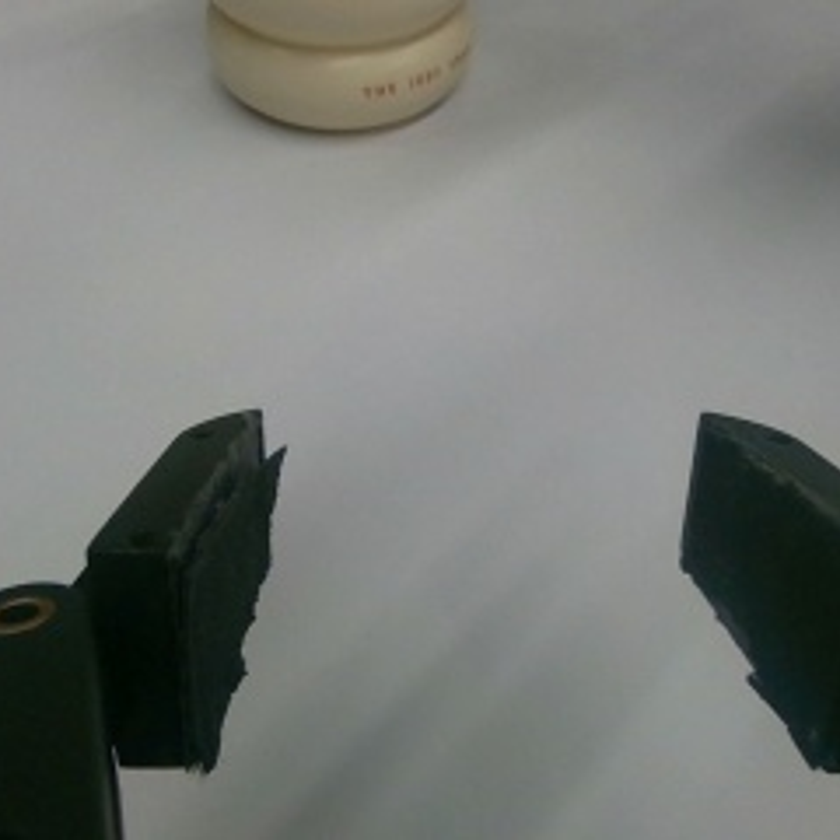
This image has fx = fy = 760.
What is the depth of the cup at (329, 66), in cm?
28.2
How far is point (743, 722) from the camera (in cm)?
17.1
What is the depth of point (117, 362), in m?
0.22
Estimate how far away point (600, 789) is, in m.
0.16
